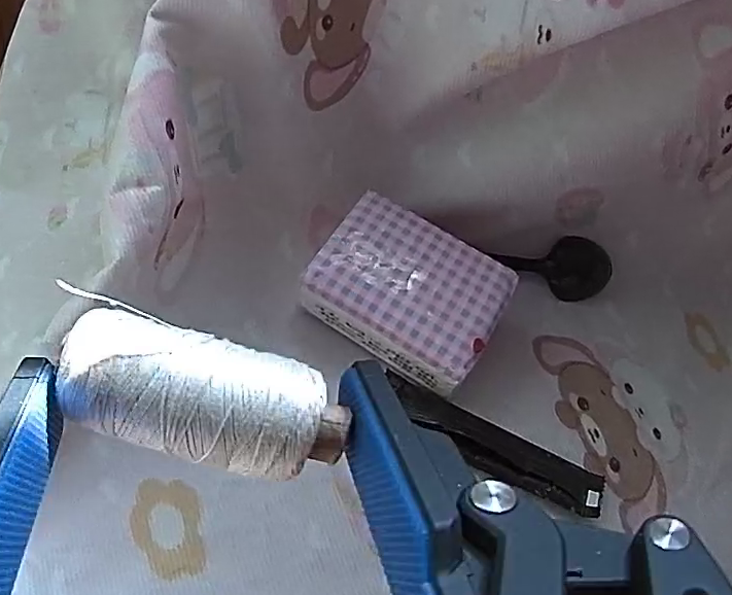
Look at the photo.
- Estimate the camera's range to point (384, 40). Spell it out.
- ten inches
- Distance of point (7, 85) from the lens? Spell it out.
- ten inches
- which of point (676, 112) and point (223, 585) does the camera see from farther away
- point (676, 112)
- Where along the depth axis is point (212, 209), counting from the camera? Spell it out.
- nine inches
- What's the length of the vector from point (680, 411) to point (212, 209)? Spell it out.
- nine inches
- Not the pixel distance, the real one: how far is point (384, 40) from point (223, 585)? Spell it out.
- eight inches
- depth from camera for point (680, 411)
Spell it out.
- eleven inches
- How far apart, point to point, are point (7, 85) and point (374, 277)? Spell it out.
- eight inches
